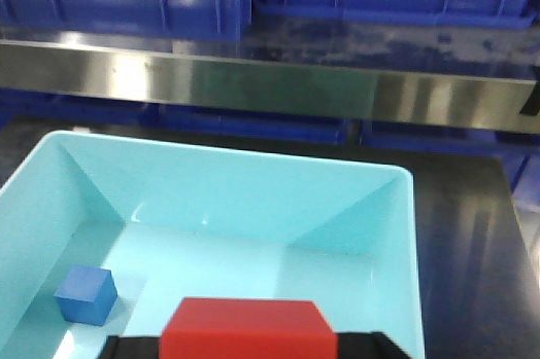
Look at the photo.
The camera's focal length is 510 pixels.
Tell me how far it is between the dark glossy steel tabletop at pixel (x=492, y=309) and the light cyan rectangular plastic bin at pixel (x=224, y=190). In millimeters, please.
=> 255 mm
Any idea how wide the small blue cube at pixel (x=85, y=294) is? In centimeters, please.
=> 5.0 cm
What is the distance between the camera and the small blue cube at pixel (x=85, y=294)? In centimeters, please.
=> 40.3 cm
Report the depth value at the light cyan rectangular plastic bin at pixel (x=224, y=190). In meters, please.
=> 0.462 m
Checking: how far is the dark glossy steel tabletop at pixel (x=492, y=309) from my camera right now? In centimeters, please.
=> 44.3 cm
